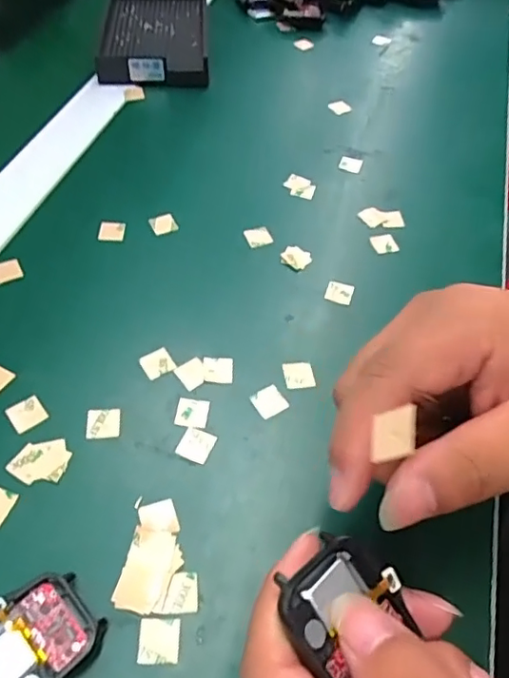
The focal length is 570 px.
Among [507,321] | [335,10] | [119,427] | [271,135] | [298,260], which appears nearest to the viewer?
[507,321]

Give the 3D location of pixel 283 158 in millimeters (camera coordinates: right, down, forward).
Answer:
(21, -131, 408)

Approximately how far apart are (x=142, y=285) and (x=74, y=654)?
192mm

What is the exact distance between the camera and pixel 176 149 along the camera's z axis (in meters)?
0.411

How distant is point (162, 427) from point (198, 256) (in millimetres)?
117

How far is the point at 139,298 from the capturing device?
0.329 meters

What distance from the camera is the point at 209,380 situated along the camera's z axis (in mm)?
295

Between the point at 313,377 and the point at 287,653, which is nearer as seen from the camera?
the point at 287,653

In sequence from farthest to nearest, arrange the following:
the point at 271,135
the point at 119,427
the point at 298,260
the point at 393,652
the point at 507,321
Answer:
1. the point at 271,135
2. the point at 298,260
3. the point at 119,427
4. the point at 507,321
5. the point at 393,652

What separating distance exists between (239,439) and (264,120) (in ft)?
0.894

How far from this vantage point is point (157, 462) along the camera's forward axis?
0.875 ft

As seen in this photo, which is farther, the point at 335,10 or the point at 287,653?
the point at 335,10

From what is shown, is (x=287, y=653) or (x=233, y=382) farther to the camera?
(x=233, y=382)

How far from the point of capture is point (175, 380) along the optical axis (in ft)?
0.965

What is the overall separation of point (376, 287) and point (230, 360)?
4.09 inches

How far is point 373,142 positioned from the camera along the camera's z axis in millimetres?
433

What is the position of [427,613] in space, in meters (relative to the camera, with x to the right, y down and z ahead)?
(0.056, 0.088, 0.182)

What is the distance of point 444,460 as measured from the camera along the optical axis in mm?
181

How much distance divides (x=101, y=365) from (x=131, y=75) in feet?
0.904

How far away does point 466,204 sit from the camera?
40.1cm

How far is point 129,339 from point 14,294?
75mm

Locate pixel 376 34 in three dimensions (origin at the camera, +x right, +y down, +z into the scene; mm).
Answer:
(120, -300, 553)

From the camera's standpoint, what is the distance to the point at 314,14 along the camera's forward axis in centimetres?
54.0
